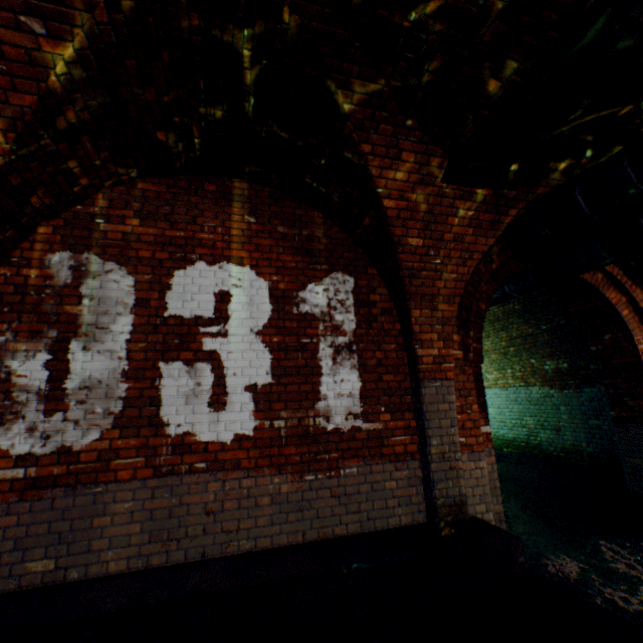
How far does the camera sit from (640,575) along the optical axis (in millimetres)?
4000

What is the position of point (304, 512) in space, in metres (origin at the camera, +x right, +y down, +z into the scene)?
(-0.17, 1.97, 3.31)

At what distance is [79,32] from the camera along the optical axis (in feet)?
7.18

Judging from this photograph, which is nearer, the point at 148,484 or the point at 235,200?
the point at 148,484

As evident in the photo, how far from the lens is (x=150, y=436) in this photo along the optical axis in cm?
309

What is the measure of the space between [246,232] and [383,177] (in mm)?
1679

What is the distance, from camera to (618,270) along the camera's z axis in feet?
17.6

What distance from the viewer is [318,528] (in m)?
3.31

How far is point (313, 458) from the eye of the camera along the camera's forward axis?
346 cm

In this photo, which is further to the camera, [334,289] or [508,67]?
[334,289]

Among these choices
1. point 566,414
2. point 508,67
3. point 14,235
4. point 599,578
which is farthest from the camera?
point 566,414

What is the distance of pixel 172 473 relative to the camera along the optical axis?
10.1 feet

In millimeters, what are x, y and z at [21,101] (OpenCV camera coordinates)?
(-2232, -1634, 2393)

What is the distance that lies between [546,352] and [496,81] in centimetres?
679

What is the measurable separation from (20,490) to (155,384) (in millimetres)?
1307

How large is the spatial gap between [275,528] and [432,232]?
3.59m

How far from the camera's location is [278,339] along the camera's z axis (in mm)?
3656

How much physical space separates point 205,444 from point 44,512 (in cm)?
136

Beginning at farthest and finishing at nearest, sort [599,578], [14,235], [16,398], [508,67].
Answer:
1. [599,578]
2. [14,235]
3. [16,398]
4. [508,67]

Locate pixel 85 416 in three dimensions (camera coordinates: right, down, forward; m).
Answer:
(-2.19, 0.88, 2.99)

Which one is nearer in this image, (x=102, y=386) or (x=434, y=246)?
(x=102, y=386)

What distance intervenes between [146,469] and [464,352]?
3811mm

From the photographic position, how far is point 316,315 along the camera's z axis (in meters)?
3.85
